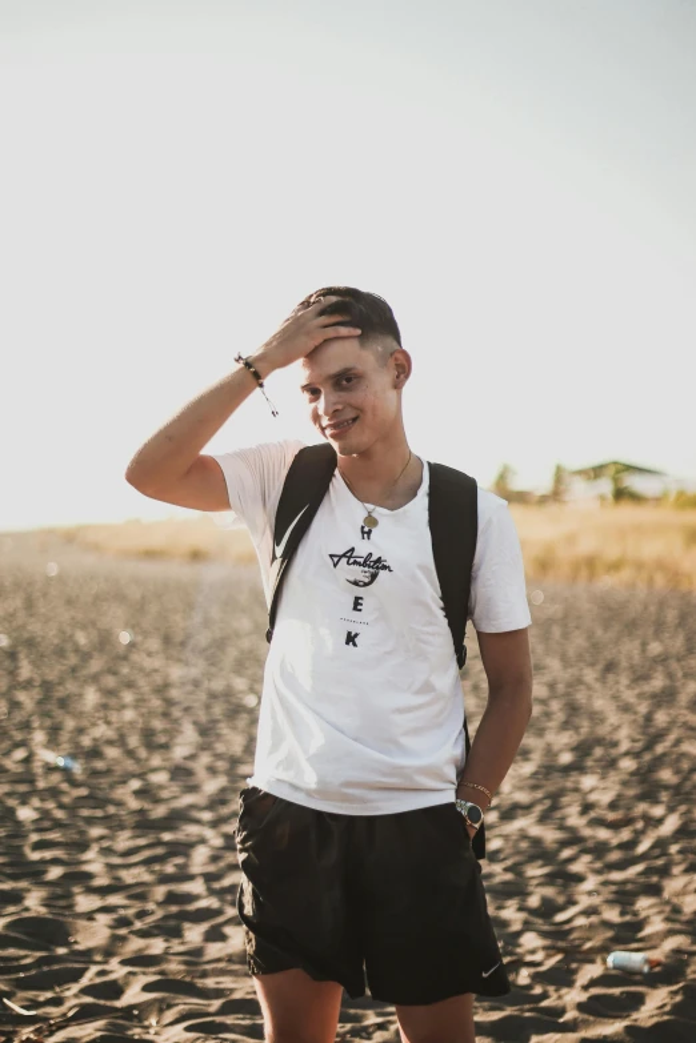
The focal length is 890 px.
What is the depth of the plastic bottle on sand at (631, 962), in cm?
479.3
